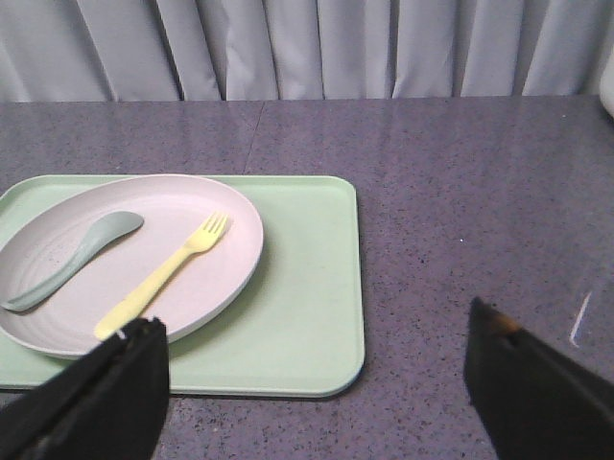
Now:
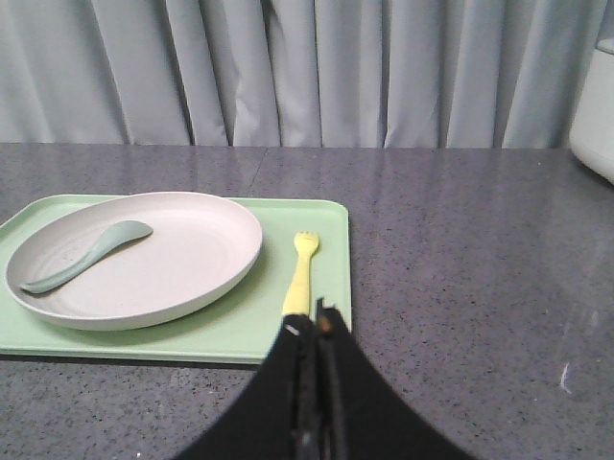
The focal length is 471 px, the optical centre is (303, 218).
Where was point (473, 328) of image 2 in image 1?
hidden
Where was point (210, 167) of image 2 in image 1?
[203, 130]
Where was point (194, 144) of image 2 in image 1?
[183, 99]
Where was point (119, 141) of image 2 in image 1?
[101, 98]
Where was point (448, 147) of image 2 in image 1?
[463, 95]
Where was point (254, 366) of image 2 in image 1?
[261, 397]
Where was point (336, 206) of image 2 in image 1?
[342, 183]
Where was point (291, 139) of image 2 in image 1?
[289, 91]
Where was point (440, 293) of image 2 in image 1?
[459, 294]
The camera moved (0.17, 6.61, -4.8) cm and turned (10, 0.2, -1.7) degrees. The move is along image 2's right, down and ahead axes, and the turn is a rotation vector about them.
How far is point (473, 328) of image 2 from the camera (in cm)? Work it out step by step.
Same point in image 1: hidden, so can't triangulate
Depth ≈ 38.0 cm
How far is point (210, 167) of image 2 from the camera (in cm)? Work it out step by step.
Same point in image 1: (203, 130)
Lens distortion: small
Without the rotation = (203, 130) rotated by (-10, -0.2, 1.7) degrees = (204, 210)
Parallax in y = 210 − 167 = 43 px
Pixels from centre = 210 − 218 = -8 px
Depth = (focal length × move down − pixels from centre × move ahead) / parallax = (471 × 6.61 − (-8) × (-4.8)) / 43 = (3113.31 − 38.4) / 43 = 3074.91 / 43 = 71.5 cm
